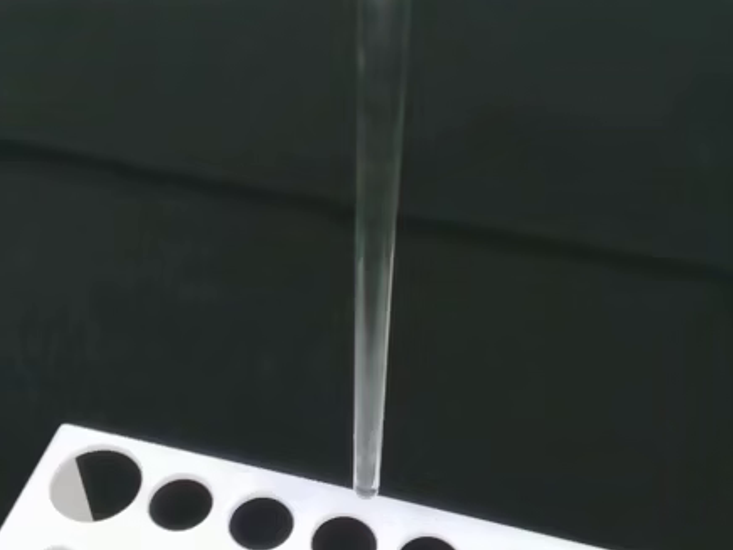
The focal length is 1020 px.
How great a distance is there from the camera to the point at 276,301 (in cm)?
54.0

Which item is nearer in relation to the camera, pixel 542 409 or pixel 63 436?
pixel 63 436

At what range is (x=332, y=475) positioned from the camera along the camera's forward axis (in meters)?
0.463

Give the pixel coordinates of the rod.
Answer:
[374,234]

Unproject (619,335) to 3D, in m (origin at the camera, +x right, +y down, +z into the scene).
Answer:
(0.129, 0.031, 0.528)

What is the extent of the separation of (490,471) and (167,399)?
0.514ft

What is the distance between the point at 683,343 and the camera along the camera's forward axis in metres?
0.524

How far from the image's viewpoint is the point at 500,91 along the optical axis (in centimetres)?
68.1

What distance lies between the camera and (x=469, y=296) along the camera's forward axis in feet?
1.790

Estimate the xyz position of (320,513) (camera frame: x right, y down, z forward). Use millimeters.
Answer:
(-16, 82, 349)

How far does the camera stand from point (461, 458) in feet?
1.545

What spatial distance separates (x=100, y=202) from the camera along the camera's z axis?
0.594 meters

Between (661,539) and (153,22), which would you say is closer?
(661,539)

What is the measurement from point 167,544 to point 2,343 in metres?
0.218

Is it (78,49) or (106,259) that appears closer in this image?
(106,259)

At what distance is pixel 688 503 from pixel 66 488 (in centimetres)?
26.6

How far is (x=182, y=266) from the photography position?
55.8 centimetres

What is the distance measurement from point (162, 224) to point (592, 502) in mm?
281
